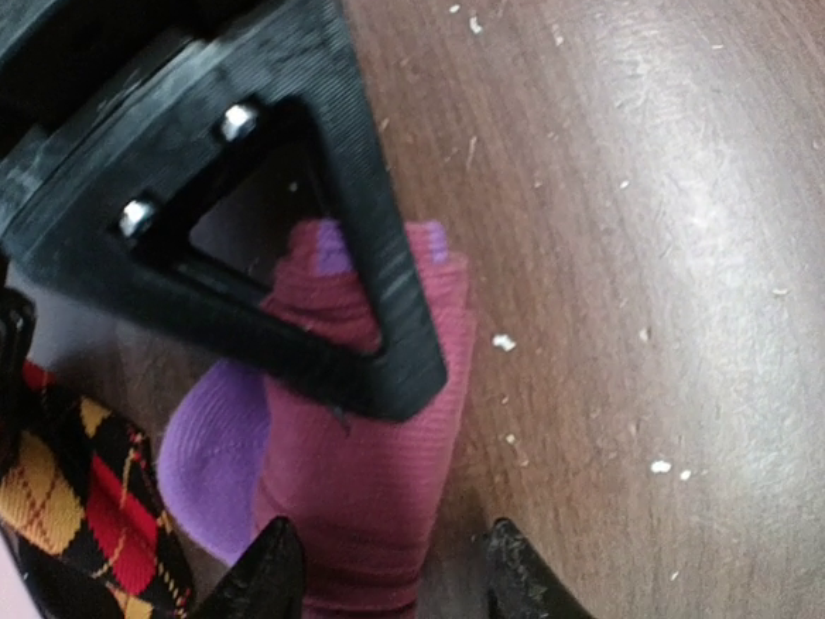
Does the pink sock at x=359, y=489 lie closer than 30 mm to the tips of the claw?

Yes.

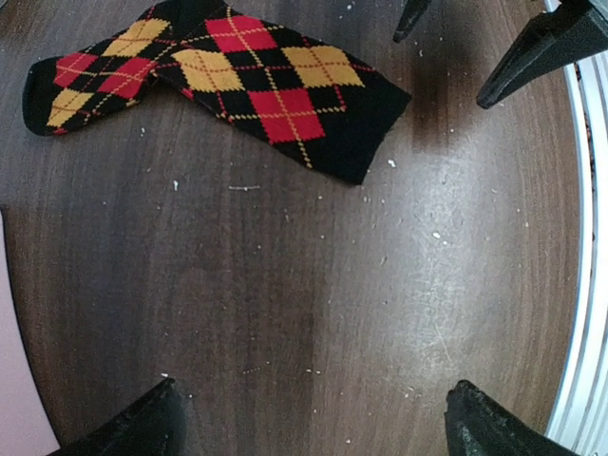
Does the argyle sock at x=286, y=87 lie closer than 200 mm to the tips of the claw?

Yes.

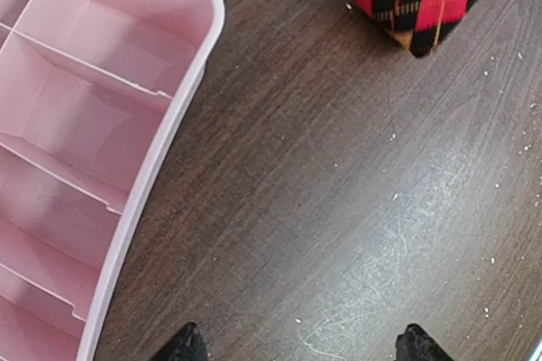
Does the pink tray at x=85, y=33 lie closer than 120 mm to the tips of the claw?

No.

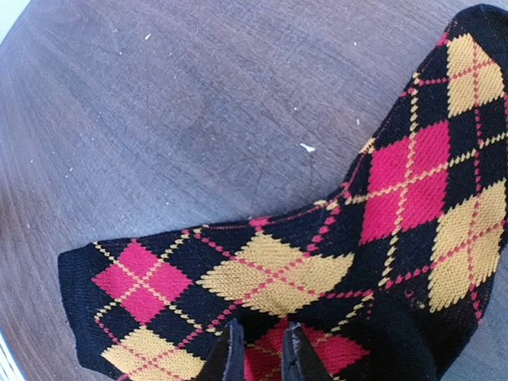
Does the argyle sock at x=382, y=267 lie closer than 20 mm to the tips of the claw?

No.

